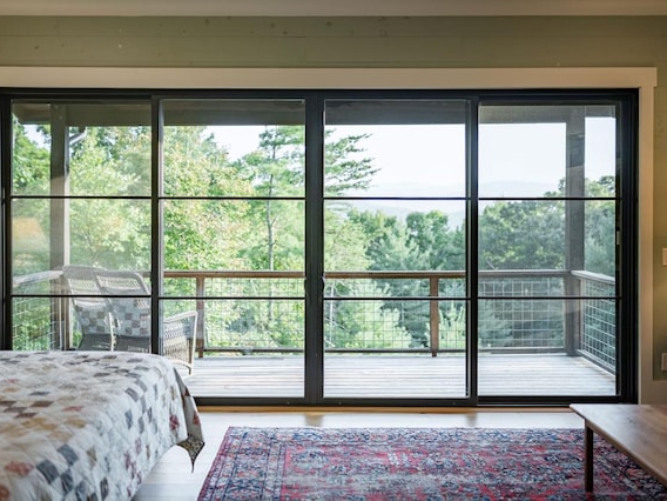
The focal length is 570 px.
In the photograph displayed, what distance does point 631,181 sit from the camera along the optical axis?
13.2ft

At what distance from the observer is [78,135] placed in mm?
3956

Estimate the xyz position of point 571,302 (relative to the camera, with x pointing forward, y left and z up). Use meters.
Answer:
(4.10, -1.71, -0.38)

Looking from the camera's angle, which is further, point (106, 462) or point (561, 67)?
point (561, 67)

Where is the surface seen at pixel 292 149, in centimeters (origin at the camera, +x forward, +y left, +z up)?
(401, 29, 71)

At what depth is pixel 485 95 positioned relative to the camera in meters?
3.99

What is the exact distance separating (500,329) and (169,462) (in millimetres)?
2410

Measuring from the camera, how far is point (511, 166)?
160 inches

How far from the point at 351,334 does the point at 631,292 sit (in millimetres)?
2007

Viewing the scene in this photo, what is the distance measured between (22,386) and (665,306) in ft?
13.0

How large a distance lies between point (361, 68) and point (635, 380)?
292 cm

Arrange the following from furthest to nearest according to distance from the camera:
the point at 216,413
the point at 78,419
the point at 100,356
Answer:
the point at 216,413, the point at 100,356, the point at 78,419

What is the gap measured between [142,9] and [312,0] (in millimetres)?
1161

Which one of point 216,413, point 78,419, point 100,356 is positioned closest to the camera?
point 78,419

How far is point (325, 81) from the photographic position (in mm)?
3890

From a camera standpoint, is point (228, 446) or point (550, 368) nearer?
point (228, 446)

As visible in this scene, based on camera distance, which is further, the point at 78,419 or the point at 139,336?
the point at 139,336

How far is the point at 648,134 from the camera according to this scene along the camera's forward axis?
3929 mm

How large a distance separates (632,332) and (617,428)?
192 cm

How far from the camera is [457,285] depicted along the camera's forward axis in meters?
4.08

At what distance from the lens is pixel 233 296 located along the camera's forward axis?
13.3 feet

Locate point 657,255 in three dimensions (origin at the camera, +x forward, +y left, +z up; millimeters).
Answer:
(3965, -2249, -37)

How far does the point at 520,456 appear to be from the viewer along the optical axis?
10.1ft
